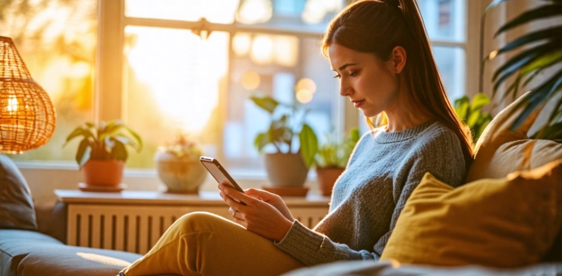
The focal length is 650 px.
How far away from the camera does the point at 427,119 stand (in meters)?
1.82

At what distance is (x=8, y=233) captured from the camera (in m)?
2.45

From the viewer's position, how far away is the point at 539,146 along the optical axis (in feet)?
4.95

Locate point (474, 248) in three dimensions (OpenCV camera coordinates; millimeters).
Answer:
(375, 214, 1250)

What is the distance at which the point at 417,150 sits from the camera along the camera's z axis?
166 centimetres

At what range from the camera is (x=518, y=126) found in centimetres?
139

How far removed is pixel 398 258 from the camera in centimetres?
134

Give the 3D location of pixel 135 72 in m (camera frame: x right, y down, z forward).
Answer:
(-0.72, -0.32, 3.19)

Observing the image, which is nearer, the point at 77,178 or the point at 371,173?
the point at 371,173

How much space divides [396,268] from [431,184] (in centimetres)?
49

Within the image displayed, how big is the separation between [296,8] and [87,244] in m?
1.56

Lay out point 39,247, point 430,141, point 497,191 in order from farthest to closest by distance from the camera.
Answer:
point 39,247, point 430,141, point 497,191

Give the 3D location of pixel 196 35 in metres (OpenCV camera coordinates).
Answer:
(-0.42, -0.51, 3.19)

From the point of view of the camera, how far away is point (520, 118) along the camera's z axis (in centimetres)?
139

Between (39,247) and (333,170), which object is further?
(333,170)

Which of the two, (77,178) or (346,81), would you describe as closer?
(346,81)

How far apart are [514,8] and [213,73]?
5.24ft

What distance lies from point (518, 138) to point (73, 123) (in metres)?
2.17

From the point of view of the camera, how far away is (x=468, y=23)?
3457 millimetres

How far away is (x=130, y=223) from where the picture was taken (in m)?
2.76

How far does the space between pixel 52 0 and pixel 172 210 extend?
1.21m

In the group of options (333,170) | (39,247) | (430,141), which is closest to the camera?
(430,141)

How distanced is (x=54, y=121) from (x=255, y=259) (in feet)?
4.30
